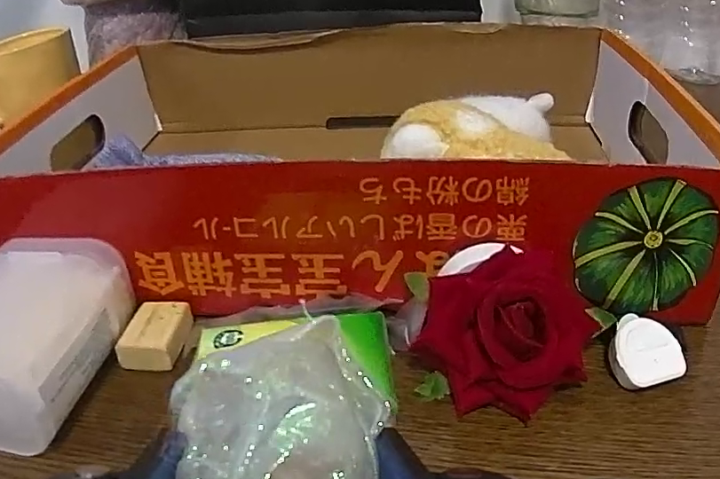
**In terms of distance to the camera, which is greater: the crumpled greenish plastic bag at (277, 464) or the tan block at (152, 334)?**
tan block

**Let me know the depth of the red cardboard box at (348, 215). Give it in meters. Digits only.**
0.231

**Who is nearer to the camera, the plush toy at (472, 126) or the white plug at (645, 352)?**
white plug

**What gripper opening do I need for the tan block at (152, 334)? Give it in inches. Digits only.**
0.9

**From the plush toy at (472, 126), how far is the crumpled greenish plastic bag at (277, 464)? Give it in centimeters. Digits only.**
20.7

